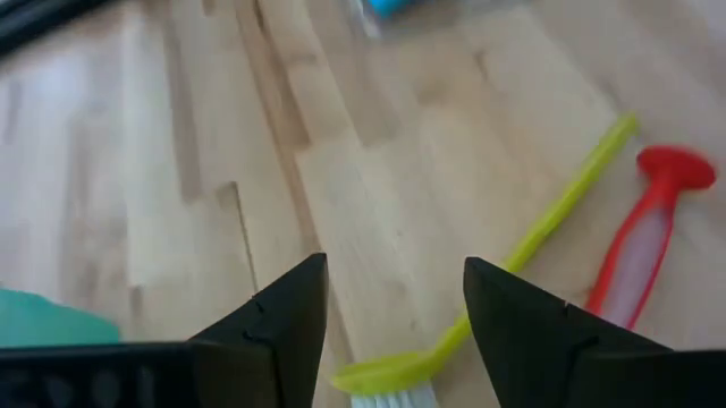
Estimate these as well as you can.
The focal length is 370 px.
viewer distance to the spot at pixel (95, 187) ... 281 millimeters
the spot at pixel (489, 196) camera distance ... 197 millimeters
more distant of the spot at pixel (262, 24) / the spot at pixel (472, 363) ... the spot at pixel (262, 24)
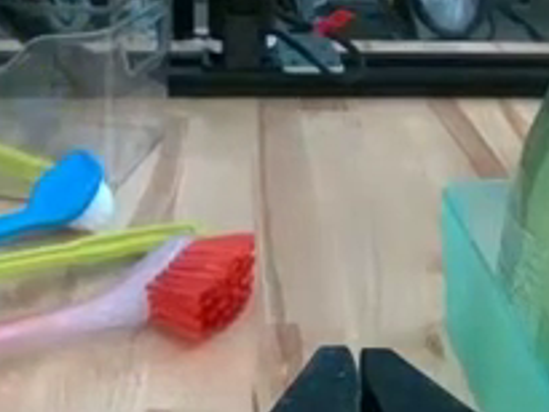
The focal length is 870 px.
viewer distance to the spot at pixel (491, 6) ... 4944 millimeters
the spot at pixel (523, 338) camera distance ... 292 millimeters
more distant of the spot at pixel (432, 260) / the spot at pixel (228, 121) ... the spot at pixel (228, 121)
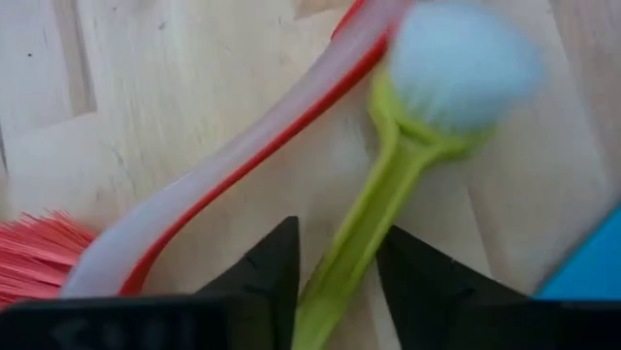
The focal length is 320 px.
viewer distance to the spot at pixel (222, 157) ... 117 millimeters
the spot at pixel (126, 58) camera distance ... 125 millimeters
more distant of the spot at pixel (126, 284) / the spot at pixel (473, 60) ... the spot at pixel (126, 284)
